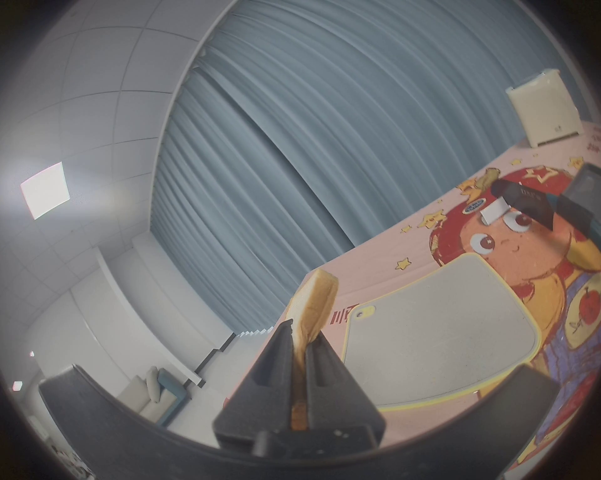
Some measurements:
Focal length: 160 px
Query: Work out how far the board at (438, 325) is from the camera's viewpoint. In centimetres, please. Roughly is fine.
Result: 15 centimetres.
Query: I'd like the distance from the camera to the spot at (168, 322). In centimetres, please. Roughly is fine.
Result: 231 centimetres.
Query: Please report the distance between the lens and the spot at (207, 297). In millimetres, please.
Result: 2558 millimetres.
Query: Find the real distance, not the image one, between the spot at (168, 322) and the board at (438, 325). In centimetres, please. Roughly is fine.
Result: 370 centimetres.
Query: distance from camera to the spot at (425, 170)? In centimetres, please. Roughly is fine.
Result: 72 centimetres.
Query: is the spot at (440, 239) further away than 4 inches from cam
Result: Yes.
